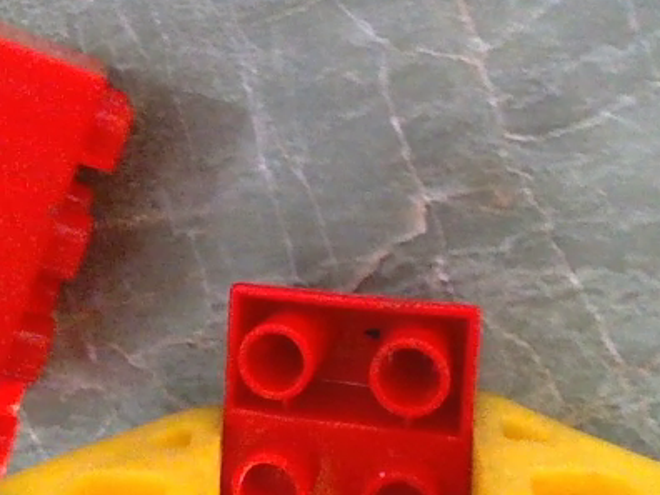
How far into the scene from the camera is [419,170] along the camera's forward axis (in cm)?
9.7

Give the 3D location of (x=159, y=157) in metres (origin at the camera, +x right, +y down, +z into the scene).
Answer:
(-0.028, -0.015, 0.105)

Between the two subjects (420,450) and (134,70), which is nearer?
(420,450)

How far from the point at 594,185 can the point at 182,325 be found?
67mm

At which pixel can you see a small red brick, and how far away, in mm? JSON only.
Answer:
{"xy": [349, 404], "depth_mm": 84}

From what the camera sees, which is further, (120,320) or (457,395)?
(120,320)

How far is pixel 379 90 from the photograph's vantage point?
0.10 m

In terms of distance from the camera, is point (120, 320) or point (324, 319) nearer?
point (324, 319)

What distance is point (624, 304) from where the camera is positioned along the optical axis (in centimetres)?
9.3

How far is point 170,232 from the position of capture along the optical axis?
10.6 cm

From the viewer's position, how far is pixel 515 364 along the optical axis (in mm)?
97

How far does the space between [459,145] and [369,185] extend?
0.048 ft

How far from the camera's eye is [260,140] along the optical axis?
0.10 m

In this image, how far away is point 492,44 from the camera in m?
0.09

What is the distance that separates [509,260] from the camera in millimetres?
95

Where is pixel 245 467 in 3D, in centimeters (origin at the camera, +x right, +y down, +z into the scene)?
(-1.0, 2.6, 8.1)
